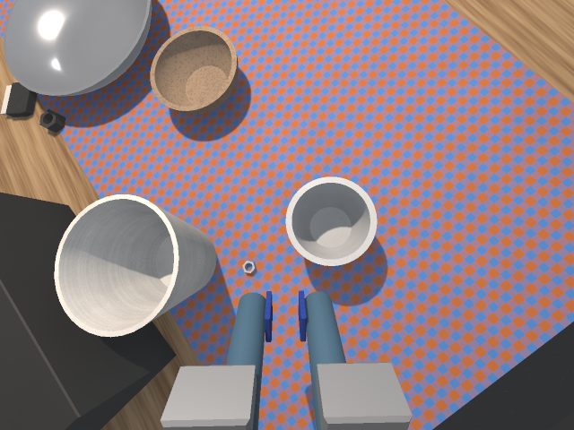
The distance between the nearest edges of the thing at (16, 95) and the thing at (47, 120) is 0.025 m.
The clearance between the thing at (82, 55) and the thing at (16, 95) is 0.020 m.
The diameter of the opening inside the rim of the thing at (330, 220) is 0.051 m.
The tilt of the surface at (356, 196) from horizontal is 84°.
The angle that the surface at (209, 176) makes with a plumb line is 90°.
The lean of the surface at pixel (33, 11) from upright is 40°.
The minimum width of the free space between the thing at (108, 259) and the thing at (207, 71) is 0.091 m.
